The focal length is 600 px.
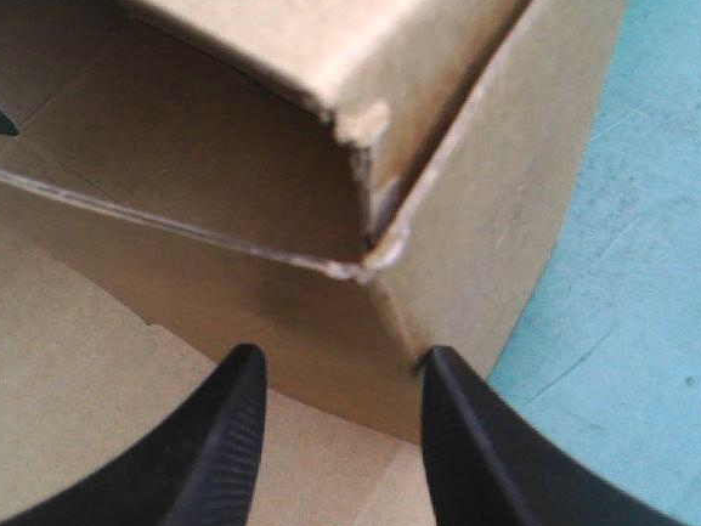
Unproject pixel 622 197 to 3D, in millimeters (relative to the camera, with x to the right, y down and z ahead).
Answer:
(118, -29, 264)

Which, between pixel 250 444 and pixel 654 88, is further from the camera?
pixel 654 88

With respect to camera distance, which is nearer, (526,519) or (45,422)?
(526,519)

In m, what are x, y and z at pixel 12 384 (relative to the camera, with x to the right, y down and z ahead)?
(-0.161, 0.058, 0.288)

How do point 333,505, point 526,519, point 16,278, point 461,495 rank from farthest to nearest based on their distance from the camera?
1. point 16,278
2. point 333,505
3. point 461,495
4. point 526,519

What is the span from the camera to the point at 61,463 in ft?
0.89

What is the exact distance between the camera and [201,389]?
0.10 meters

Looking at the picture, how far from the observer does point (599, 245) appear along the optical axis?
258 mm

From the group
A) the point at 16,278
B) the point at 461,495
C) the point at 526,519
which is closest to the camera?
the point at 526,519

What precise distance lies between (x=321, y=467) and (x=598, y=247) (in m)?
0.15

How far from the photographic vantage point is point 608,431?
23.3 cm

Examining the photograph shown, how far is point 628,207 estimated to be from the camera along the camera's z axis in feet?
0.86

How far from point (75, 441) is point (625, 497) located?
25.8cm

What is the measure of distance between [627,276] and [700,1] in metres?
0.15

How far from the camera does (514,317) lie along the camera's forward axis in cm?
23.8

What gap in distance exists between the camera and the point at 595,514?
6.9cm

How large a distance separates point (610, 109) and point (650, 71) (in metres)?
0.03

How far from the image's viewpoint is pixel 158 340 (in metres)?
0.28

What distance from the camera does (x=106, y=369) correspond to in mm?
282

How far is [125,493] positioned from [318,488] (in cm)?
18.3

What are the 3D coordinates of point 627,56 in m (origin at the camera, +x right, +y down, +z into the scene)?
(0.132, -0.099, 0.288)
